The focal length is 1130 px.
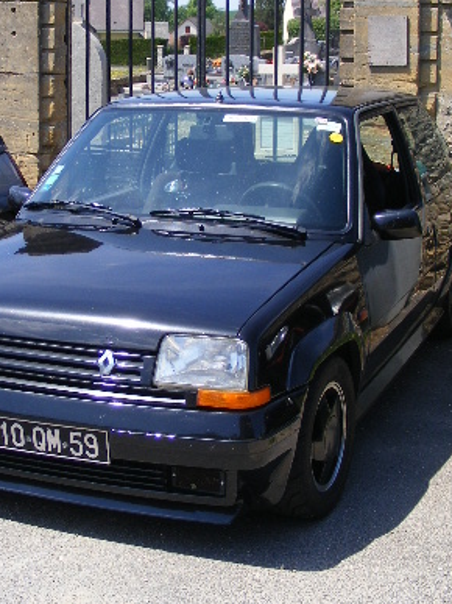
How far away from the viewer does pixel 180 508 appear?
13.0ft

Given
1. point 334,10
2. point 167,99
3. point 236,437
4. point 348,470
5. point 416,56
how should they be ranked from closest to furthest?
point 236,437 < point 348,470 < point 167,99 < point 416,56 < point 334,10

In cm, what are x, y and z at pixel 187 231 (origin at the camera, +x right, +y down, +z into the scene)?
(-16, -29, 467)

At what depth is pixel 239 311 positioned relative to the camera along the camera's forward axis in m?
3.90

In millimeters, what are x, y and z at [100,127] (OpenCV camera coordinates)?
(-611, -850, 5440)

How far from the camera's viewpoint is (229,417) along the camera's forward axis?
147 inches

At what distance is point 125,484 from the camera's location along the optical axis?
12.8 ft

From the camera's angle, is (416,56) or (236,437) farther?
(416,56)

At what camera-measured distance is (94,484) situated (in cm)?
392

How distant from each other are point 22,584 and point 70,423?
553 millimetres

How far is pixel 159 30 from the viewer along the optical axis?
62591 millimetres

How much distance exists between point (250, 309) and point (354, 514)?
1.03 m

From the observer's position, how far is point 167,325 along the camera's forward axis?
12.6 feet

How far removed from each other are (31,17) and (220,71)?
16.3m

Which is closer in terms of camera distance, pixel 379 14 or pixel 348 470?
pixel 348 470

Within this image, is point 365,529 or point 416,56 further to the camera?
point 416,56

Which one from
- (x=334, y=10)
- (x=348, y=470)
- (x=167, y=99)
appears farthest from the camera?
(x=334, y=10)

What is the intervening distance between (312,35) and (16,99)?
1313 inches

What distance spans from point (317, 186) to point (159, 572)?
181cm

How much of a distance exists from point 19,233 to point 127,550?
5.08 ft

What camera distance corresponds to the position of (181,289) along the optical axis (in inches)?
160

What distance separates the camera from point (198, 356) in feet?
12.5

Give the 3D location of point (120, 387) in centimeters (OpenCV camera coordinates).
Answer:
(-35, 29, 381)
